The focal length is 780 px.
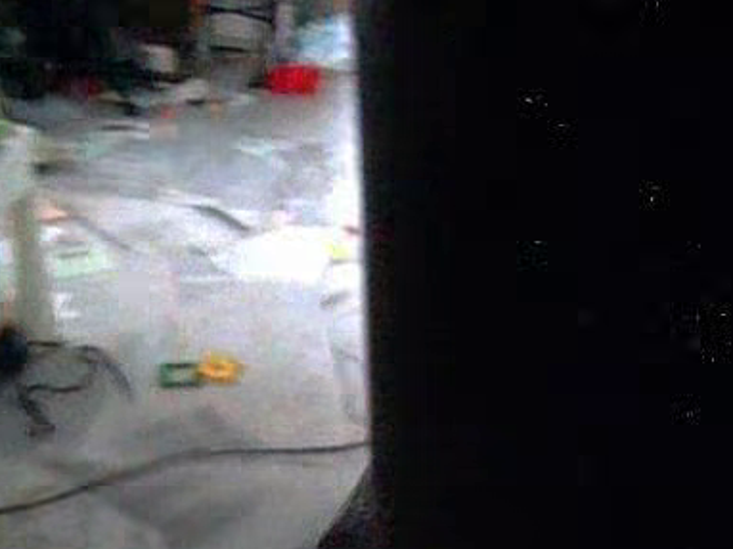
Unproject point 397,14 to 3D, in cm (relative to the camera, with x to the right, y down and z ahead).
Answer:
(0.2, -1.8, 5.6)

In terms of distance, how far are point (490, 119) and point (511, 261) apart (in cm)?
1.0

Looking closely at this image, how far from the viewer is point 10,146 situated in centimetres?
124.1

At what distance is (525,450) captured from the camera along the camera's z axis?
0.192ft

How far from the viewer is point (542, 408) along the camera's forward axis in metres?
0.058

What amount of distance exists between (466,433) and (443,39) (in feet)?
0.093

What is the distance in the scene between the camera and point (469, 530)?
0.193 feet

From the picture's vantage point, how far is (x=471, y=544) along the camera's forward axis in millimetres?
59

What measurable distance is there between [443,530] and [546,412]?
12 millimetres

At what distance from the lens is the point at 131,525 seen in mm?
1074

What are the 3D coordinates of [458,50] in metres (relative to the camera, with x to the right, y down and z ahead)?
(0.007, -0.016, 0.055)

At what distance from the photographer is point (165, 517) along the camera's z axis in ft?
3.578

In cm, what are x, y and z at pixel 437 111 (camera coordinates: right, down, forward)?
(0.5, -1.2, 5.6)

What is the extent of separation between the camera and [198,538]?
3.471ft

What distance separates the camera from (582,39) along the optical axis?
54 mm
